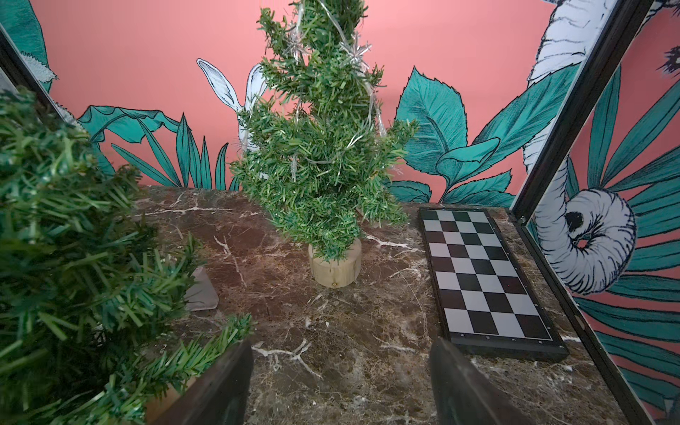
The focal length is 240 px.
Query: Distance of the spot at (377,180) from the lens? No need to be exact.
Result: It's 24 cm away.
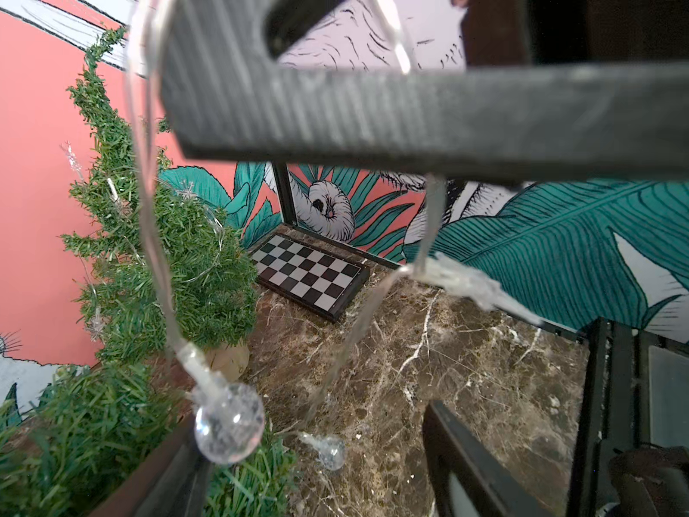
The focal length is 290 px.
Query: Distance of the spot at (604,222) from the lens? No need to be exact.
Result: It's 46 cm away.
